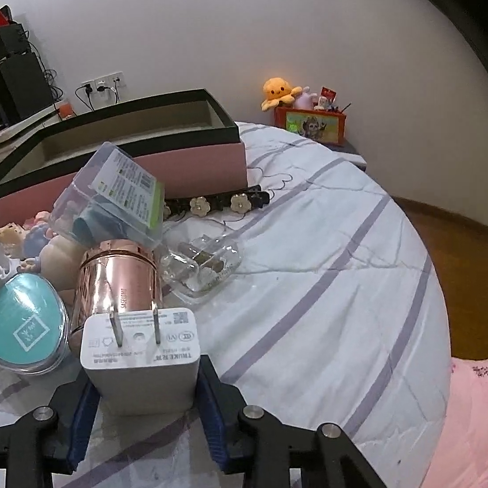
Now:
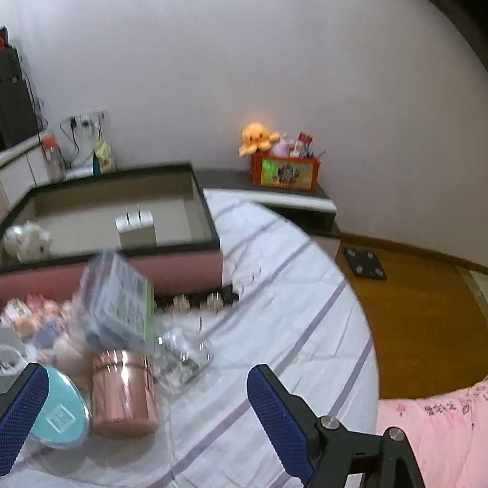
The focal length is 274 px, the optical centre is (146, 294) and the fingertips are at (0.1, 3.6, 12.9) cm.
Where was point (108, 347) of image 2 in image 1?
[99, 239]
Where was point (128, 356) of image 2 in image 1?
[123, 246]
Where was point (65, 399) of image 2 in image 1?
[40, 308]
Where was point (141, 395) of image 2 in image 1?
[137, 290]
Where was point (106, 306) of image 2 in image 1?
[97, 184]
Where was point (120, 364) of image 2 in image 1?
[112, 254]
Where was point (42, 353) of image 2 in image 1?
[25, 262]
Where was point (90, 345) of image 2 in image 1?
[78, 239]
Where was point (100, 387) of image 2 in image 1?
[83, 287]
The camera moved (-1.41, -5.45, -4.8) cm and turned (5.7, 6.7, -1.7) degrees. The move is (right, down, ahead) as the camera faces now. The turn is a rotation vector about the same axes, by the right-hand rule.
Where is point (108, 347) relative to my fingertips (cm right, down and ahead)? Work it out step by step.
Same point in image 1: (99, 239)
Lens distortion: small
Corrected for the turn = (99, 239) rotated by (-5.7, -6.7, 1.7) degrees = (67, 264)
Disparity in y = 264 - 347 = -83 px
Pixels from centre = 264 - 294 = -30 px
Depth = (focal length * move down - pixels from centre * move ahead) / disparity = (274 * (-5.45) - (-30) * (-4.8)) / (-83) = (-1493.3 - 144) / (-83) = -1637.3 / (-83) = 19.7 cm
Right of the camera = (x - centre x) * depth / focal length = (108 - 146) * 19.7 / 274 = -2.7 cm
Down from the camera = (y - centre y) * depth / focal length = (347 - 294) * 19.7 / 274 = 3.8 cm
Offset = (right, down, depth) - fingertips = (-2.7, 3.8, 19.7) - (0.1, 3.6, 12.9) = (-2.8, 0.2, 6.8) cm
Between the fingers? no
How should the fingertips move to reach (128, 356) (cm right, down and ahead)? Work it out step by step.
Same point in image 1: (123, 246)
Lens distortion: small
Corrected for the turn = (123, 246) rotated by (-5.7, -6.7, 1.7) degrees = (92, 272)
Disparity in y = 272 - 356 = -84 px
Pixels from centre = 272 - 294 = -22 px
Depth = (focal length * move down - pixels from centre * move ahead) / disparity = (274 * (-5.45) - (-22) * (-4.8)) / (-84) = (-1493.3 - 105.6) / (-84) = -1598.9 / (-84) = 19.0 cm
Right of the camera = (x - centre x) * depth / focal length = (128 - 146) * 19.0 / 274 = -1.2 cm
Down from the camera = (y - centre y) * depth / focal length = (356 - 294) * 19.0 / 274 = 4.3 cm
Offset = (right, down, depth) - fingertips = (-1.2, 4.3, 19.0) - (0.1, 3.6, 12.9) = (-1.3, 0.7, 6.1) cm
Between the fingers? no
